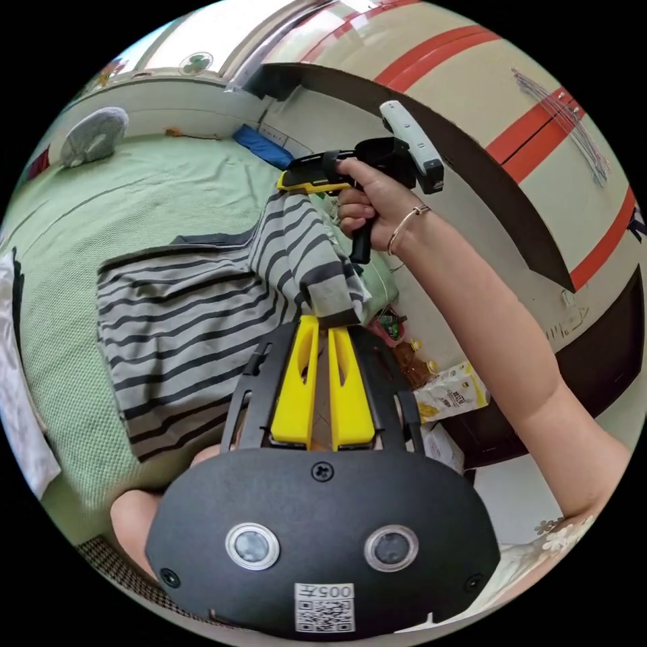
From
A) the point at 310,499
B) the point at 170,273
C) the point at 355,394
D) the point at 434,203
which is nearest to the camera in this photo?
the point at 310,499

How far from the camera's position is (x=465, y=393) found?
2.926 ft

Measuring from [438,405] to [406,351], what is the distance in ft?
1.411

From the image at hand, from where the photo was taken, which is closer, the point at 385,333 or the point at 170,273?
the point at 170,273

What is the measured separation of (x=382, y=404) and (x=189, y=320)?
1.099ft

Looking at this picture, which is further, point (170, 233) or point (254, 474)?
point (170, 233)

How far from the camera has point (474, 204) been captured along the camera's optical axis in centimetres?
59.9

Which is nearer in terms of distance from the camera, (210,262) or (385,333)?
(210,262)

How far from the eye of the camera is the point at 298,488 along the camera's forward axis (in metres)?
0.042

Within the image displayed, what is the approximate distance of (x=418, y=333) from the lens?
1.080 metres

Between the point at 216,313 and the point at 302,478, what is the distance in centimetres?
33.3

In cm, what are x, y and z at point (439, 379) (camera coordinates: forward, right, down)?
(102.9, 69.6, 31.0)

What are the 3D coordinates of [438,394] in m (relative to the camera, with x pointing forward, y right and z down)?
(1.003, 0.685, 0.402)

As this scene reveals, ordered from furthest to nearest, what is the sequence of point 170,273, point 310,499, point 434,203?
point 434,203
point 170,273
point 310,499

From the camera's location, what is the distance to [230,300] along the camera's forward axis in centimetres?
33.7

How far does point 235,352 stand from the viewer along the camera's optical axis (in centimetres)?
30.1

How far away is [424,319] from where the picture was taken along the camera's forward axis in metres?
1.023

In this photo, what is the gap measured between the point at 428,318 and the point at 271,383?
3.664ft

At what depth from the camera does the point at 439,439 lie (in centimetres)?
128.5

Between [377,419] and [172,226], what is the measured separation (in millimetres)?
565

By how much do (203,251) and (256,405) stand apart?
1.402ft

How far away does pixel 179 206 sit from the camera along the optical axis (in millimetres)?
373

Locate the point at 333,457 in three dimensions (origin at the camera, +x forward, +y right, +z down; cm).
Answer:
(5.0, 0.2, 3.9)
